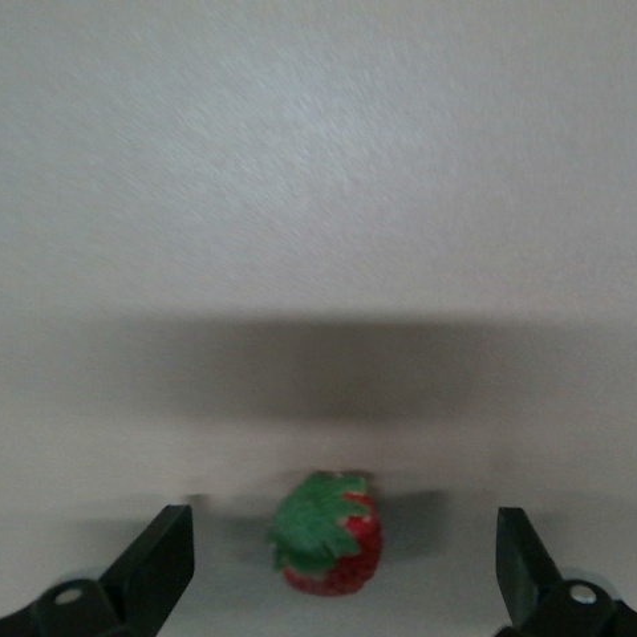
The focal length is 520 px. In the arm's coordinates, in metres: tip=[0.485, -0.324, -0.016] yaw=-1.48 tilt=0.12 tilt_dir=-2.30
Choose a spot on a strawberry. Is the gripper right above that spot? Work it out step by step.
Strawberry: at (325, 534)
Going straight down, the gripper lands at: (346, 518)
Gap right in the picture ≈ -0.005 m
Gap up in the picture ≈ 0.012 m (as if seen from straight overhead; perspective puts the point's pixel below the landing spot)
Picture right, in the arm's axes = (cos(yaw), sin(yaw)) = (cos(-1.48), sin(-1.48)) = (0.091, -0.996)
Picture up, in the arm's axes = (-sin(yaw), cos(yaw)) = (0.996, 0.091)
Move = gap right × picture right + gap up × picture up = -0.005 × (0.091, -0.996) + 0.012 × (0.996, 0.091) = (0.011, 0.006) m
New position = tip + move = (0.485, -0.324) + (0.011, 0.006) = (0.496, -0.318) m
Distance to move = √(0.011² + 0.006²) = 0.013 m
Lined up (within 0.02 m)? 0.013 < 0.02, so yes
